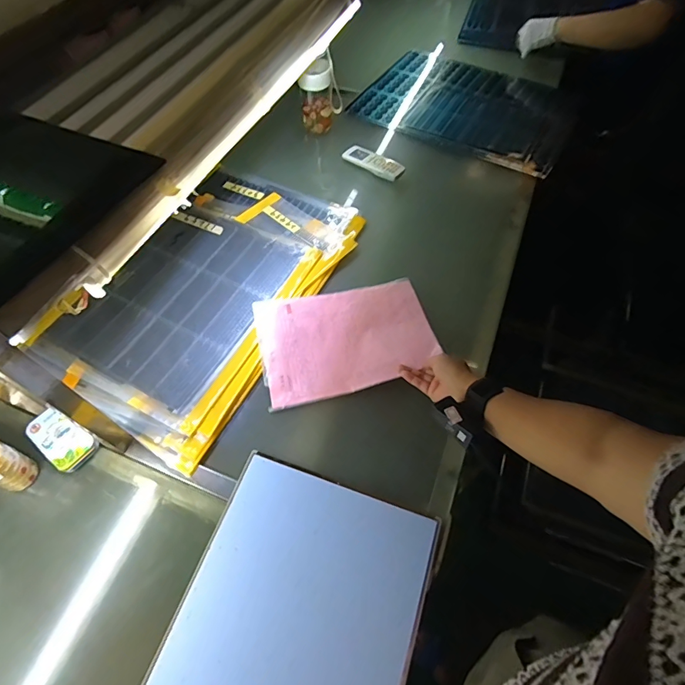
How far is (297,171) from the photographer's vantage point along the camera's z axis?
1.22m

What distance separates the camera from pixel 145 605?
1.873ft

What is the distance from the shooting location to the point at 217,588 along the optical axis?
0.57 meters

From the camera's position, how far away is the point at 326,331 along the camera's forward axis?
2.567ft

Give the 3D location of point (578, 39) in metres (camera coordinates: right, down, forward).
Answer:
(0.708, -0.911, 1.283)

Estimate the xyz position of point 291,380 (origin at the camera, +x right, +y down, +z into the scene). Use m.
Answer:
(-0.088, 0.066, 0.728)

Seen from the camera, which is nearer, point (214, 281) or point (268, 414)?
point (268, 414)

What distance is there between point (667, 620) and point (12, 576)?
0.78 meters

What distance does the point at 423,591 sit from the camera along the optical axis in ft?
1.89

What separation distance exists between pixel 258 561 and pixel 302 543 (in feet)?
0.21

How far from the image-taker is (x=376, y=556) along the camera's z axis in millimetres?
596

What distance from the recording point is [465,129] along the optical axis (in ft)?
3.58

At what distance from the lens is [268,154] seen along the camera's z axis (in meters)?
1.19

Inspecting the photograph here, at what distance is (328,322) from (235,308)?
176 millimetres

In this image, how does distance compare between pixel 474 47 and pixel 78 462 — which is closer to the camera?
pixel 78 462

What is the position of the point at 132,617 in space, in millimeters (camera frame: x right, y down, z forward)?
(-276, 361, 562)

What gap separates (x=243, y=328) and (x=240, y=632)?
1.517 ft

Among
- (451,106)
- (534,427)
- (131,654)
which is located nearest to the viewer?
(534,427)

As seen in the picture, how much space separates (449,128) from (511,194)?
0.837ft

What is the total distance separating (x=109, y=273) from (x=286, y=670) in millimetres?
538

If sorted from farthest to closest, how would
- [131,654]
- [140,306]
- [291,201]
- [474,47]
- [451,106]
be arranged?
[474,47] > [451,106] > [291,201] > [140,306] > [131,654]

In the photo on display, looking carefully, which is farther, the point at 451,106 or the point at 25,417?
the point at 451,106

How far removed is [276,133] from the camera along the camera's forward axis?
1123 mm
